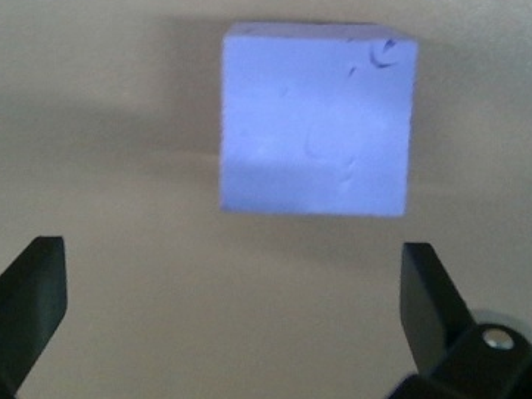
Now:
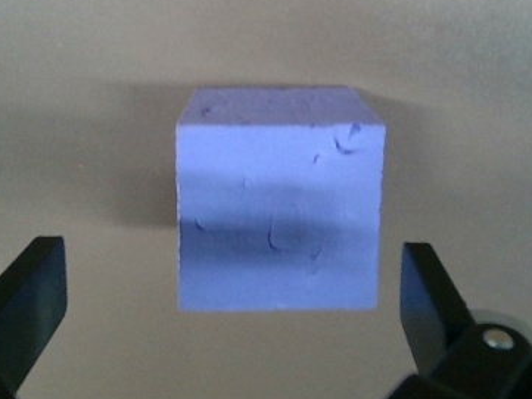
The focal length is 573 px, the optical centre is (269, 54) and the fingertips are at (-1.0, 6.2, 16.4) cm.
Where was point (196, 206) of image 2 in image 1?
[240, 113]
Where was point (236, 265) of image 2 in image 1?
[275, 171]
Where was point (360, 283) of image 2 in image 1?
[391, 190]
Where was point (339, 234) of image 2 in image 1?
[372, 144]
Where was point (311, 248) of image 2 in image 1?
[345, 155]
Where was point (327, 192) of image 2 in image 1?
[362, 103]
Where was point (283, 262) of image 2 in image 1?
[319, 169]
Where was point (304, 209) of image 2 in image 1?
[339, 119]
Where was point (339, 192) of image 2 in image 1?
[373, 103]
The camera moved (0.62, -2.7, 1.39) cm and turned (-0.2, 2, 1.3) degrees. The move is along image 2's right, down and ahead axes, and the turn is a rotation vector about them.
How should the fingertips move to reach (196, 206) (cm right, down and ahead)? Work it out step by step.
In image 1: (240, 113)
Lens distortion: small
With the camera's turn undone = (240, 113) rotated by (0.2, -2, -1.3) degrees = (221, 112)
Shift in y = 112 - 206 = -94 px
Pixels from centre = 112 - 54 = 58 px
Depth = (focal length * move down - pixels from centre * move ahead) / shift = (573 * (-2.7) - 58 * 1.39) / (-94) = (-1547.1 - 80.62) / (-94) = -1627.72 / (-94) = 17.3 cm
Right of the camera = (x - centre x) * depth / focal length = (196 - 269) * 17.3 / 573 = -2.2 cm
Down from the camera = (y - centre y) * depth / focal length = (206 - 54) * 17.3 / 573 = 4.6 cm
Offset = (right, down, depth) - fingertips = (-2.2, 4.6, 17.3) - (-1.0, 6.2, 16.4) = (-1.2, -1.6, 0.9) cm
Would the fingertips close on that exact spot? maybe
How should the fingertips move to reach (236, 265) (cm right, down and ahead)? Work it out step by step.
In image 1: (275, 171)
Lens distortion: small
With the camera's turn undone = (275, 171) rotated by (0.2, -2, -1.3) degrees = (258, 169)
Shift in y = 169 - 265 = -96 px
Pixels from centre = 169 - 54 = 115 px
Depth = (focal length * move down - pixels from centre * move ahead) / shift = (573 * (-2.7) - 115 * 1.39) / (-96) = (-1547.1 - 159.85) / (-96) = -1706.95 / (-96) = 17.8 cm
Right of the camera = (x - centre x) * depth / focal length = (236 - 269) * 17.8 / 573 = -1.0 cm
Down from the camera = (y - centre y) * depth / focal length = (265 - 54) * 17.8 / 573 = 6.6 cm
Offset = (right, down, depth) - fingertips = (-1.0, 6.6, 17.8) - (-1.0, 6.2, 16.4) = (0.0, 0.4, 1.4) cm
Would the fingertips close on that exact spot? maybe
